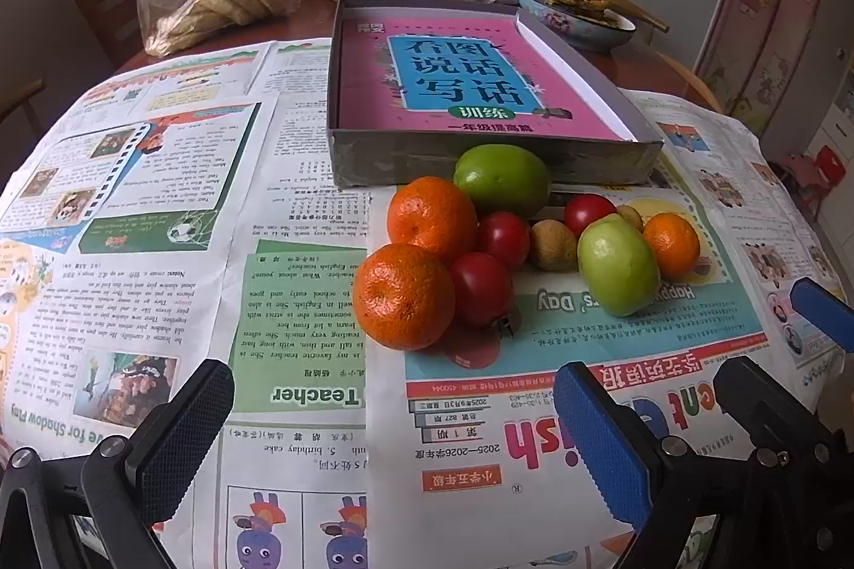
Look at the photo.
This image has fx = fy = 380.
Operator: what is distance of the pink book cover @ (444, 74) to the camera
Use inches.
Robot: about 12.0 in
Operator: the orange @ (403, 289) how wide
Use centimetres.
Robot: about 3.9 cm
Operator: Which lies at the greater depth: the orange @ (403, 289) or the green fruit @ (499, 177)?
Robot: the green fruit
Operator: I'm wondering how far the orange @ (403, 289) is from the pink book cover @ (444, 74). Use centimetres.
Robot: about 24.0 cm
